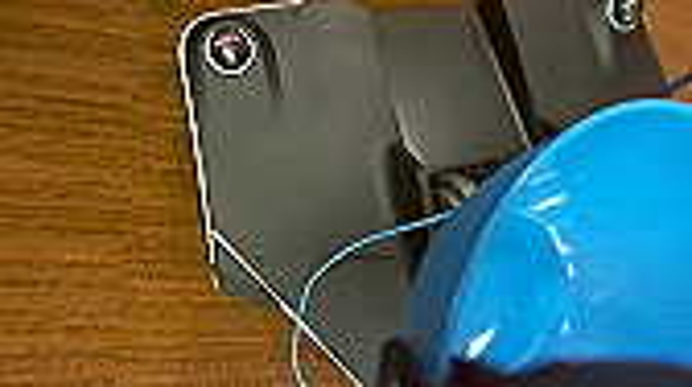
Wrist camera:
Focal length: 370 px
[request] What is the depth value of the bright blue bowl at 578,249? Round it.
[reply] 18 cm
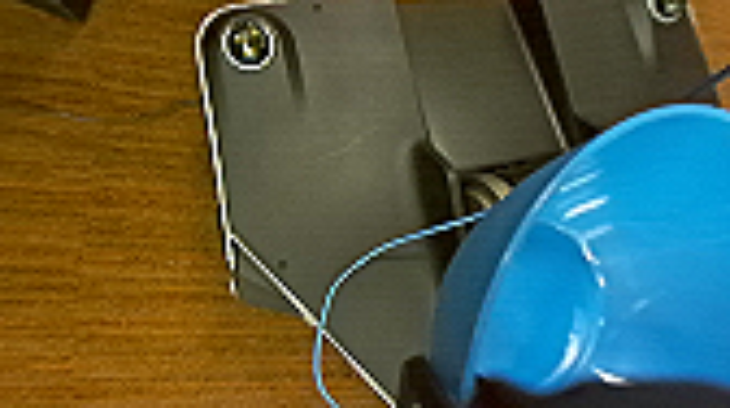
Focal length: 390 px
[request] What is the depth value of pixel 406,36? Round it.
[reply] 50 cm
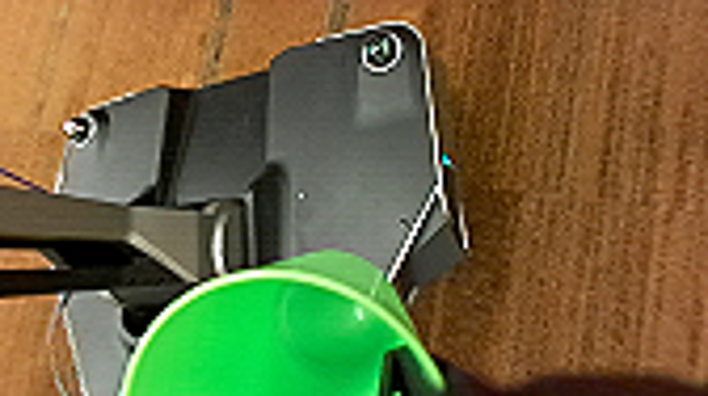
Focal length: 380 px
[request] What is the depth value of pixel 69,174? Round it.
[reply] 63 cm
